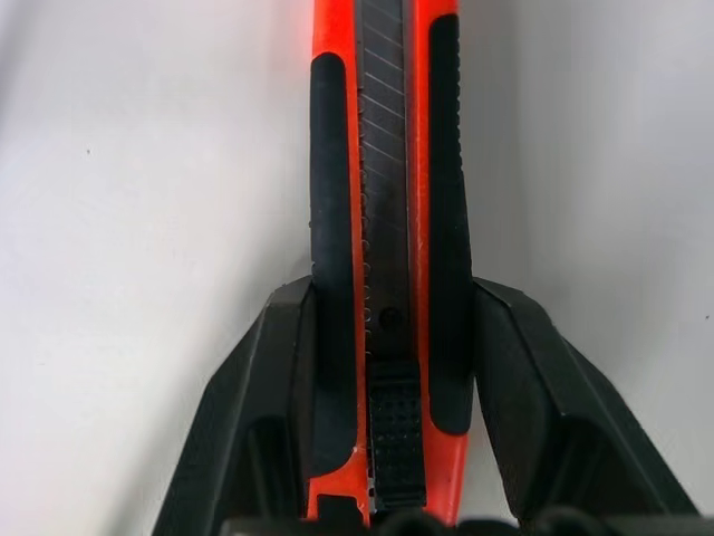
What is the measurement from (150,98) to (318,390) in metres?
0.072

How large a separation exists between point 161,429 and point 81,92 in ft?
0.252

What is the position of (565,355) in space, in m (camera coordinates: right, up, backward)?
(0.032, -0.013, -0.067)

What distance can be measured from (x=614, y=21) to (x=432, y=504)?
0.372 ft

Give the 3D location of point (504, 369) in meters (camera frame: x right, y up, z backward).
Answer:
(0.025, -0.017, -0.075)

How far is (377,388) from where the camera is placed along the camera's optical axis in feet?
0.292

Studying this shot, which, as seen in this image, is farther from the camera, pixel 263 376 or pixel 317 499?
pixel 317 499

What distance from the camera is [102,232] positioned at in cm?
9.8

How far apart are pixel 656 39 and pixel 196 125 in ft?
0.345

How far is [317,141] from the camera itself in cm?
8.9

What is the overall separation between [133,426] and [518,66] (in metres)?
0.117

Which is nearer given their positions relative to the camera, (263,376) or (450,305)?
(263,376)

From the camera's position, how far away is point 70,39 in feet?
0.308

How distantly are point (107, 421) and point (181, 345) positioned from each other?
2.6 centimetres

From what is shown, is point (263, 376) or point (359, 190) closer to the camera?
point (263, 376)

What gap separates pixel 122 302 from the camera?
99mm

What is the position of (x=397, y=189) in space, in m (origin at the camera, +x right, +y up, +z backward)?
(0.009, 0.017, -0.091)

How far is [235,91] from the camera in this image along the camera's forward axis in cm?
9.2

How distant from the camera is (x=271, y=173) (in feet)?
0.301

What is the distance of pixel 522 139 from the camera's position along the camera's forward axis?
95 millimetres

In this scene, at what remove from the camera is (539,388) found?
2.50 inches
